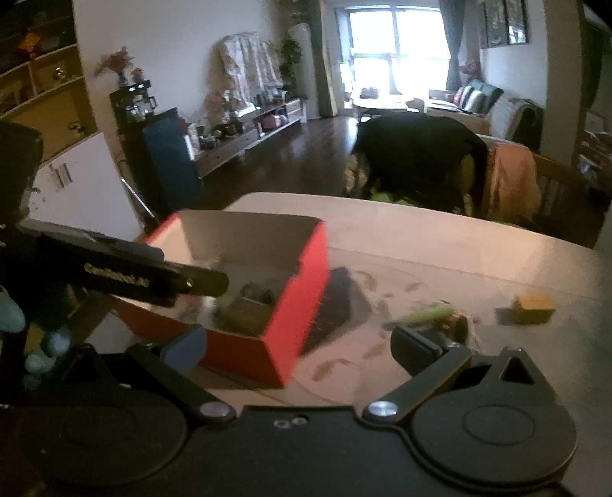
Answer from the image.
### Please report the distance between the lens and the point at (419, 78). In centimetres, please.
Approximately 357.7 cm

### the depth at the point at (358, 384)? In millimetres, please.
Approximately 310 mm

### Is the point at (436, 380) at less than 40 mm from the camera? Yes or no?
No

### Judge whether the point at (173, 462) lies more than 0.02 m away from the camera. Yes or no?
Yes

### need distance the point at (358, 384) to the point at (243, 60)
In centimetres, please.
Approximately 371.1 cm

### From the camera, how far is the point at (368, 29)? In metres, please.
Approximately 3.333 m

